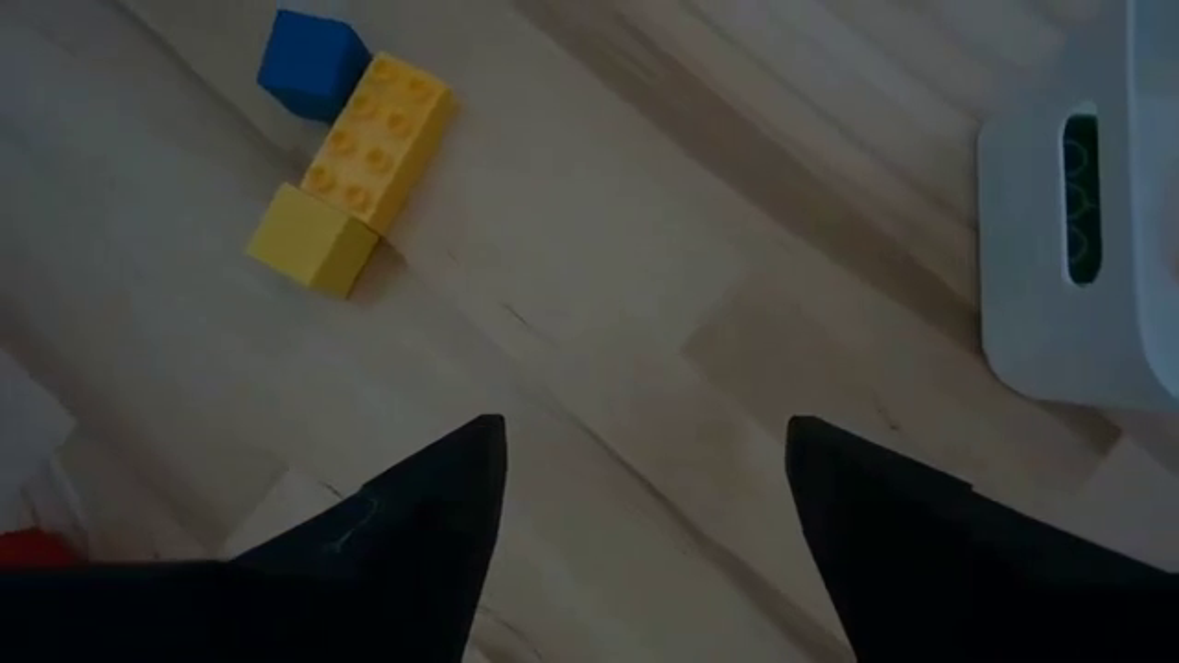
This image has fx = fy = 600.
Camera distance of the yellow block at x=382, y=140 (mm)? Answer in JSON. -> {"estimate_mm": 228}
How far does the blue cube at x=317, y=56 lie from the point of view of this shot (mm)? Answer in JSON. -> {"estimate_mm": 223}
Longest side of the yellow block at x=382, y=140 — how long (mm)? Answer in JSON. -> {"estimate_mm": 61}
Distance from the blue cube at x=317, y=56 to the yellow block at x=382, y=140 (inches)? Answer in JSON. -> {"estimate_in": 1.5}
